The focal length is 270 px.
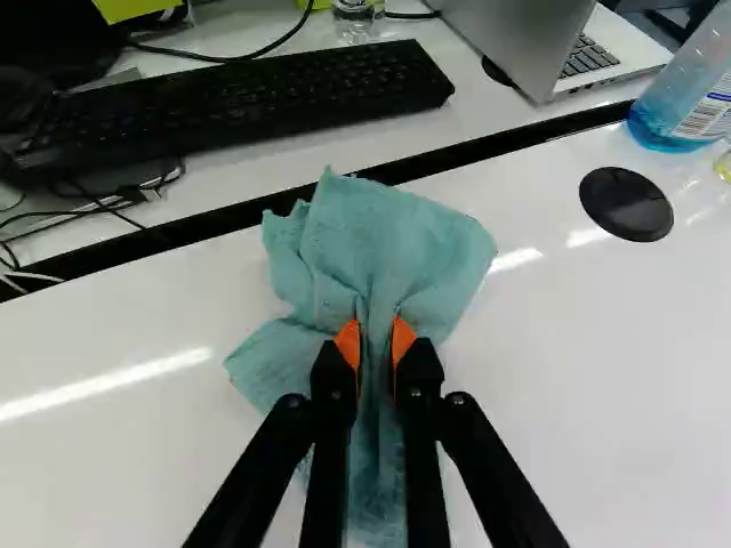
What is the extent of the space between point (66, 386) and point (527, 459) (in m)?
0.34

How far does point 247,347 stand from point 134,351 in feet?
0.34

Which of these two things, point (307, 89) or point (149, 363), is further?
point (307, 89)

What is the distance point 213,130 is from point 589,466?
40.9 cm

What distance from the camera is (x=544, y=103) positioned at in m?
0.31

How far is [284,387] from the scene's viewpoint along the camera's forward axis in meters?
0.18

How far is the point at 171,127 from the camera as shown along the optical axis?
25.0 centimetres

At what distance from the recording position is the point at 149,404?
195 mm

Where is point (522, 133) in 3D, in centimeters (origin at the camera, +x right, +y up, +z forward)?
(16.3, 16.8, 30.0)

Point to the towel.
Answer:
(382,246)

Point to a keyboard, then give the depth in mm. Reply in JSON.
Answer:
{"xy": [229, 104], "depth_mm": 263}

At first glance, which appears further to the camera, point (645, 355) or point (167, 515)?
point (645, 355)

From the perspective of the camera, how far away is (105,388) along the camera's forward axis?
0.653ft

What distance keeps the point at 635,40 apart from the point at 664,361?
0.42 m

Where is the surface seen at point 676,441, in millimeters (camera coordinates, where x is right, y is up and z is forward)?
(214, -112, 185)

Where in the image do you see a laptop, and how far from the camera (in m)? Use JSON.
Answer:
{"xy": [548, 47], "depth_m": 0.260}

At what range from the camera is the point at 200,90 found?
27.4cm

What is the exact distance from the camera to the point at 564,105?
30.8 cm

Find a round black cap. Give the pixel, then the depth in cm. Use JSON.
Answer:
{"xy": [627, 206], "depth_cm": 26.0}

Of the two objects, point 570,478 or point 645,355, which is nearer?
point 570,478

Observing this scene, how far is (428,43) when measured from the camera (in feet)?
1.16
